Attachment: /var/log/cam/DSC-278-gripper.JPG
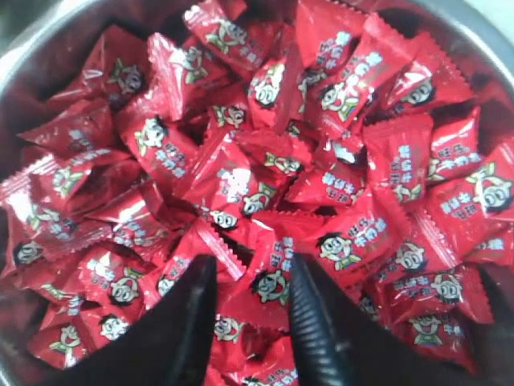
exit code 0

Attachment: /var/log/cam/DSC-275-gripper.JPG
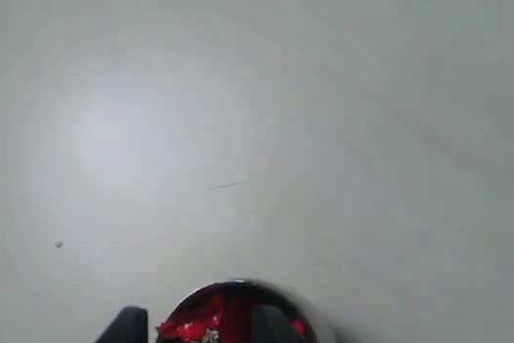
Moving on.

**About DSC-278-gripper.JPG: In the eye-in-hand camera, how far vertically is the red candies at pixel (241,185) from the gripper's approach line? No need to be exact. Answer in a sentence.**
Offset is 18 mm up.

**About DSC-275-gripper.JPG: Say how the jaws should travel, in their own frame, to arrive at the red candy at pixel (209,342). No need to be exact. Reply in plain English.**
4 mm to the right, 41 mm down and 57 mm forward, gripper frame.

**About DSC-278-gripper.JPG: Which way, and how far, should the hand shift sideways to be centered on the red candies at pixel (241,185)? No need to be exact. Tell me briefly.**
Something like 4 mm to the left.

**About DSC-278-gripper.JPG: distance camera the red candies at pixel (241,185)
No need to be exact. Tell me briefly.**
Close to 146 mm.

